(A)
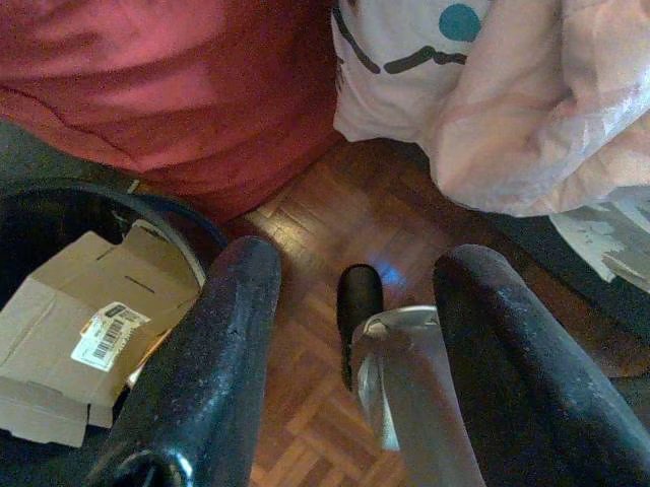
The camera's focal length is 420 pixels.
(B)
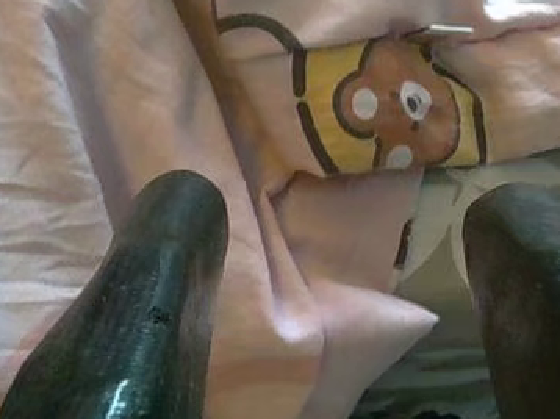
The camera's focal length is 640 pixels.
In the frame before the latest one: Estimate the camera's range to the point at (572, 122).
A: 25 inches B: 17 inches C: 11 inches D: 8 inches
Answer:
D
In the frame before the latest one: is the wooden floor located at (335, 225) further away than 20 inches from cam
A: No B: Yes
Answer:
B
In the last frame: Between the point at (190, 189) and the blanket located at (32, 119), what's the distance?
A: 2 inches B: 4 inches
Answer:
B
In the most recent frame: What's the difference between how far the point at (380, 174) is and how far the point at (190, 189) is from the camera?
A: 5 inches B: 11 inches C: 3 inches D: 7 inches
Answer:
A
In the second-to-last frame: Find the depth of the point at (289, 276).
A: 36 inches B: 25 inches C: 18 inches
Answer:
B
